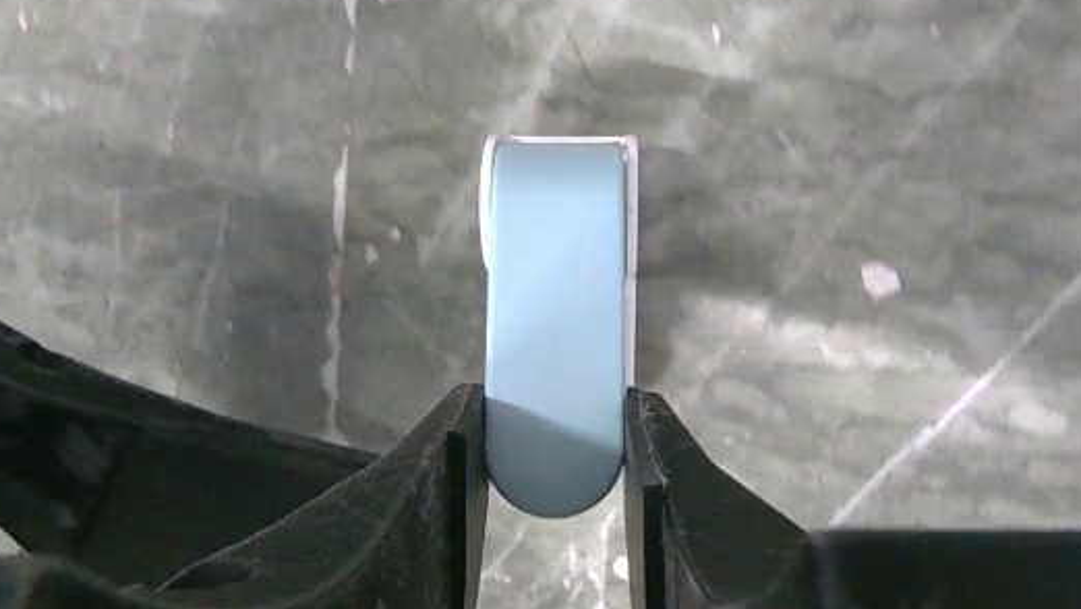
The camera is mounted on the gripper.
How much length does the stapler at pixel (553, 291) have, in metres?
Somewhere around 0.059 meters.

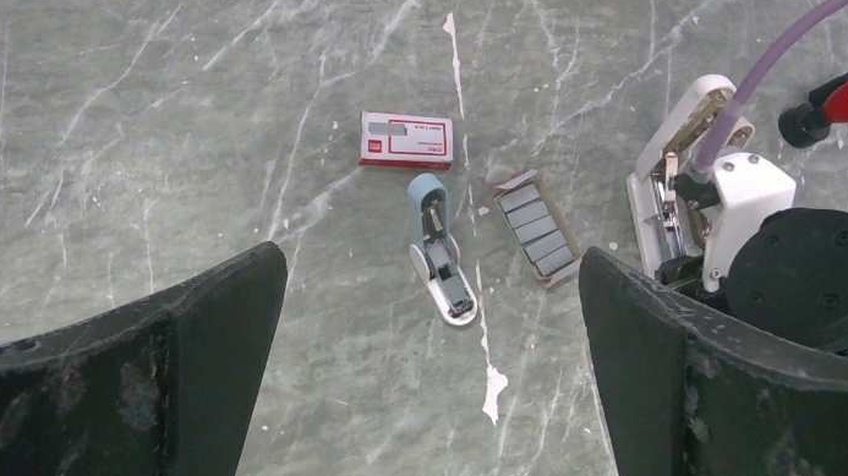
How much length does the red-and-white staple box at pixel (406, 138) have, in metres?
Somewhere around 0.067 meters.

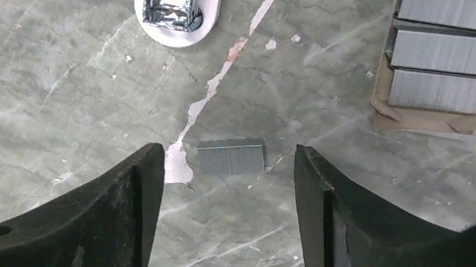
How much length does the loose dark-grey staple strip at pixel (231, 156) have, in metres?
Somewhere around 0.027 meters.

